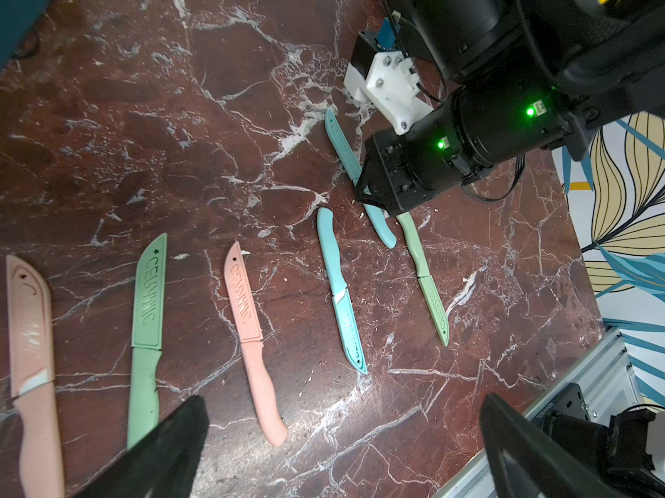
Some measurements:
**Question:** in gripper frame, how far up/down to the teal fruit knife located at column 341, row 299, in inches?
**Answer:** down: 3.6 inches

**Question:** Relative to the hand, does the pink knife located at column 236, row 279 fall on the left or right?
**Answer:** left

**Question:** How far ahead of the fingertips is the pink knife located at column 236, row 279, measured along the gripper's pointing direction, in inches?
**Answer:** 5.9 inches

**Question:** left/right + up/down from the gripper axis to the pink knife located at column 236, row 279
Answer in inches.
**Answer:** left: 3.7 inches, down: 1.9 inches

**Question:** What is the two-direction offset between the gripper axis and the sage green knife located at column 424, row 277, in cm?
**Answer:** right: 10.4 centimeters, down: 10.3 centimeters

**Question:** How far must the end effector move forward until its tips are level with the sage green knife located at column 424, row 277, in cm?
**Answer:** 23.7 centimeters

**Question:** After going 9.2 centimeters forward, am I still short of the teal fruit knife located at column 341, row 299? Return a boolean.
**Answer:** true

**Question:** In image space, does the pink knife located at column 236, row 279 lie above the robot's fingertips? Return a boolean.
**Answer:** true

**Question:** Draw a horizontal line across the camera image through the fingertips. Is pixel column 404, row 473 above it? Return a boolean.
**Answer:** false

